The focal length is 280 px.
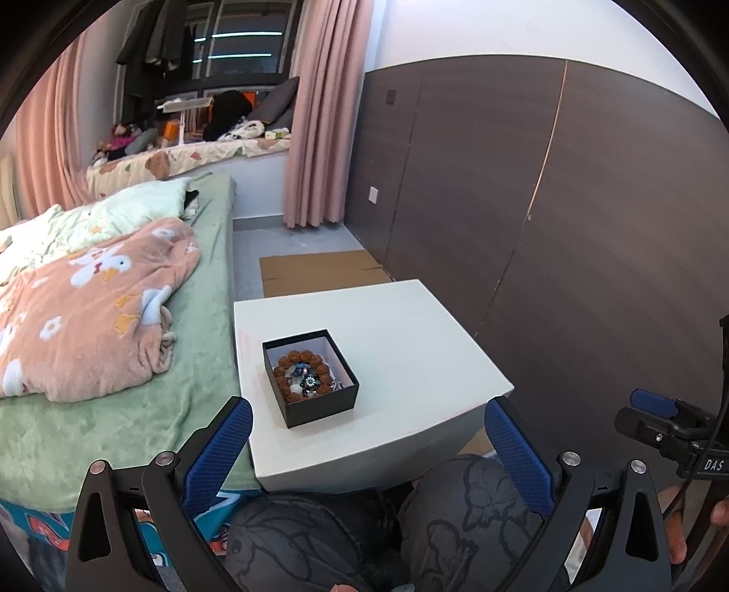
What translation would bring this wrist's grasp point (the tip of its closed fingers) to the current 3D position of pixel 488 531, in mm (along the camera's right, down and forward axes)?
(124, 185, 74)

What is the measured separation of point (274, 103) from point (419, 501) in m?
2.23

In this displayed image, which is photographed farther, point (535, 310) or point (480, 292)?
point (480, 292)

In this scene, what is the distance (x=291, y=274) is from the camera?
4.705 feet

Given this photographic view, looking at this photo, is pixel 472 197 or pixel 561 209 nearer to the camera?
pixel 561 209

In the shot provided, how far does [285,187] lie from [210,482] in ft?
6.44

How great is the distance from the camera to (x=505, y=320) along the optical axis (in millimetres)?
857

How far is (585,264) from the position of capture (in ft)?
1.85

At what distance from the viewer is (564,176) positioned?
553mm

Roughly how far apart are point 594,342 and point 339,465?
69.3 centimetres

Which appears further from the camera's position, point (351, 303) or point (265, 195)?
point (265, 195)

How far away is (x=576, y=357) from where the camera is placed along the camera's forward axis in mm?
619

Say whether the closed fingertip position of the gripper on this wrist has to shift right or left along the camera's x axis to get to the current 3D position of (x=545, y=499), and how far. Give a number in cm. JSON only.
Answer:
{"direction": "right", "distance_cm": 5.2}

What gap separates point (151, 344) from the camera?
354 mm

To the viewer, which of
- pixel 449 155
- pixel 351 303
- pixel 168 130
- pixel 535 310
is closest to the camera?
pixel 351 303

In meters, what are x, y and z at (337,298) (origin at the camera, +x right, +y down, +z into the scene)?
(-0.062, -0.039, 0.594)

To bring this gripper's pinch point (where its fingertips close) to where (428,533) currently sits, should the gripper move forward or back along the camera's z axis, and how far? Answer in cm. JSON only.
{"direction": "forward", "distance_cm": 10.2}

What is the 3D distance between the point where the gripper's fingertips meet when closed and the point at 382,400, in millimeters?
296

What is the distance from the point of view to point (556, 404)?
0.69 metres

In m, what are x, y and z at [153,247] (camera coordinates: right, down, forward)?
(-0.539, -0.174, 0.544)

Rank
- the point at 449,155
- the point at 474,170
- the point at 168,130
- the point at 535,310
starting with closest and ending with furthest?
the point at 535,310
the point at 474,170
the point at 449,155
the point at 168,130

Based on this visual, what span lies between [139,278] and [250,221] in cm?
148.1

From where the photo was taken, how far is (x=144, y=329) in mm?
375

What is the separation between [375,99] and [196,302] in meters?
1.56

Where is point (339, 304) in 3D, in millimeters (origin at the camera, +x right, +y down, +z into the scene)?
(-57, -24, 576)

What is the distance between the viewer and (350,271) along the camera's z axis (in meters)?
1.53

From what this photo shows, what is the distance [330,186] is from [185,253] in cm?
134.4
